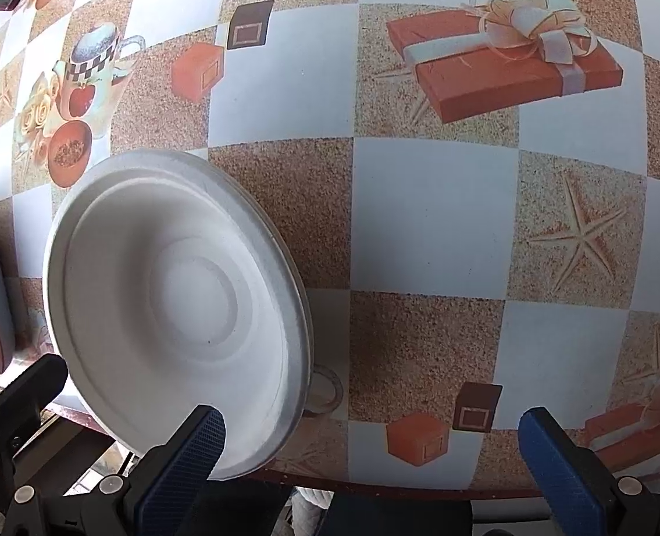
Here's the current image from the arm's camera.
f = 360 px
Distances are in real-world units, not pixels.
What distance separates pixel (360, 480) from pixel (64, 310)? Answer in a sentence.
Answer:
distance from pixel (360, 480) to pixel (64, 310) is roughly 0.22 m
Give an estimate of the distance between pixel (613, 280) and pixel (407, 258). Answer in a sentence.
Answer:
The direct distance between pixel (613, 280) and pixel (407, 258) works out to 0.12 m.
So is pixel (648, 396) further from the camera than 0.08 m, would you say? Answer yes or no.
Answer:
yes
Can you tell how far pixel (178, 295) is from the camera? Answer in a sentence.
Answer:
The distance between the lens and pixel (178, 295) is 0.20 m.
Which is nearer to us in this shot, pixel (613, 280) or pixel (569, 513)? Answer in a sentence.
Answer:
Measured from the camera, the closer of pixel (613, 280) and pixel (569, 513) is pixel (569, 513).
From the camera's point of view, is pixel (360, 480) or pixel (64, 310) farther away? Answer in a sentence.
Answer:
Of pixel (64, 310) and pixel (360, 480), the more remote from the camera is pixel (360, 480).
